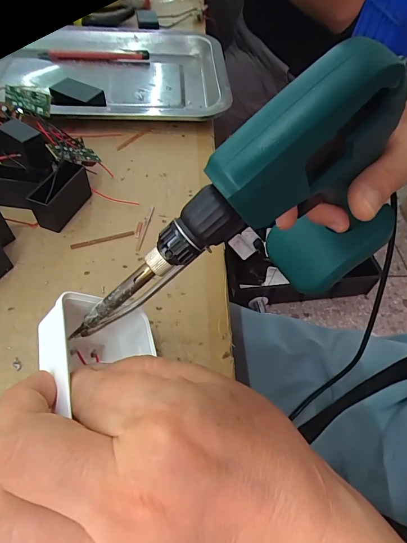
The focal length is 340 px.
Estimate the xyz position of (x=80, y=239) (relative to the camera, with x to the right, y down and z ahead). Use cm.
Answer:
(-9.2, -2.4, 25.3)

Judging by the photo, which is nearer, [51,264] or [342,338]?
[51,264]

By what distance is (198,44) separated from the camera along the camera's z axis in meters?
0.45

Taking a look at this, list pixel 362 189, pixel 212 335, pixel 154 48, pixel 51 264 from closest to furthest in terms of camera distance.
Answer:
pixel 362 189 → pixel 212 335 → pixel 51 264 → pixel 154 48

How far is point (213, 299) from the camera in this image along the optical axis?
0.23 metres

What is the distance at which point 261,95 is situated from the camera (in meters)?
0.95

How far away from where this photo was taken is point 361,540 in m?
0.12

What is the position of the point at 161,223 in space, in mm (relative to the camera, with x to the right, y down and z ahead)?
(-34, -39, 270)

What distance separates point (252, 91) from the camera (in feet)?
3.18

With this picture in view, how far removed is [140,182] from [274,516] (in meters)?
0.25

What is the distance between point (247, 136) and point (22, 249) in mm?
192

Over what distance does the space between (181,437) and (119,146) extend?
0.954ft

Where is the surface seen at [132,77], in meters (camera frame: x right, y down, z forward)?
(-0.085, -0.233, 0.405)

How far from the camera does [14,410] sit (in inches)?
4.38

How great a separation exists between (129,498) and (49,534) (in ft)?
0.08

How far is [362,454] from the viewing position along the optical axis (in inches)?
13.22

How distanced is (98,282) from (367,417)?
0.30 m

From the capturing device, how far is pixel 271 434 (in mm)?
126

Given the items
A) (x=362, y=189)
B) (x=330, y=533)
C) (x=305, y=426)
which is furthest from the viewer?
(x=305, y=426)

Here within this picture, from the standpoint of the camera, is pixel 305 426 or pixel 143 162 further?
pixel 305 426

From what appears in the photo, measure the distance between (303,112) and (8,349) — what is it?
201 millimetres

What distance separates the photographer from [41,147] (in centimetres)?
25.5

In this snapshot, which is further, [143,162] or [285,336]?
[285,336]
